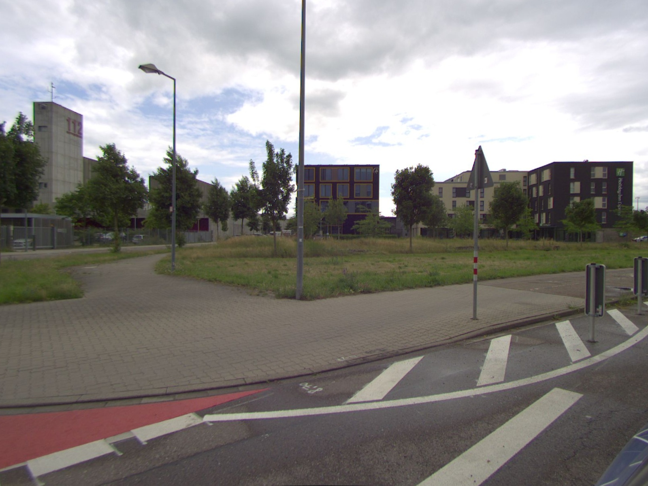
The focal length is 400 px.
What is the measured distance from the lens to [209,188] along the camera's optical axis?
4832 centimetres

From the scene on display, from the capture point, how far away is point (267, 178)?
2371cm

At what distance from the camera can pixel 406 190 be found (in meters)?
32.4

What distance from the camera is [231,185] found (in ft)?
195

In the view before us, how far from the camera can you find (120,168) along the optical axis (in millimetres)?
27143

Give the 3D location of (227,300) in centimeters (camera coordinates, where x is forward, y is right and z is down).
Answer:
(888, -213, 121)

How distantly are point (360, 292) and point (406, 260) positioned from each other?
12.2 meters

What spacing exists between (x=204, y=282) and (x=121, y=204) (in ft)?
65.9

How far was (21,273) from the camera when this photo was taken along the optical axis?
13.0 m

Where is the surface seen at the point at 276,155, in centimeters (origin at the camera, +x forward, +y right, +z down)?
(2597, -310, -548)

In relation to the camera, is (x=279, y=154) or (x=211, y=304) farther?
(x=279, y=154)

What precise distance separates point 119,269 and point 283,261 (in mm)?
7699

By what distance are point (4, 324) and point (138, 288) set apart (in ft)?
13.9

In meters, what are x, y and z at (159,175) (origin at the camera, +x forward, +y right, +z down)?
(36.84, -15.07, -5.98)

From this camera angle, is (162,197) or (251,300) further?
(162,197)

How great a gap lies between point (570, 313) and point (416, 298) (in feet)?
9.87

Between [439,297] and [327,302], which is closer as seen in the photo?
[327,302]

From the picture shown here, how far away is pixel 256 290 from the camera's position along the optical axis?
9.96m

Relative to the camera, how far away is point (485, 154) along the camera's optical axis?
6886 mm

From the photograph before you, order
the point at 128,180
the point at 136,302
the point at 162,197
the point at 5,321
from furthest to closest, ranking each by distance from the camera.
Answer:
the point at 162,197, the point at 128,180, the point at 136,302, the point at 5,321

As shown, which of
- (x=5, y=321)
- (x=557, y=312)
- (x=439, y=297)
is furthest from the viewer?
(x=439, y=297)

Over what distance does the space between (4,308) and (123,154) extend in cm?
2136

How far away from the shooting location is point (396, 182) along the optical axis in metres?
33.0
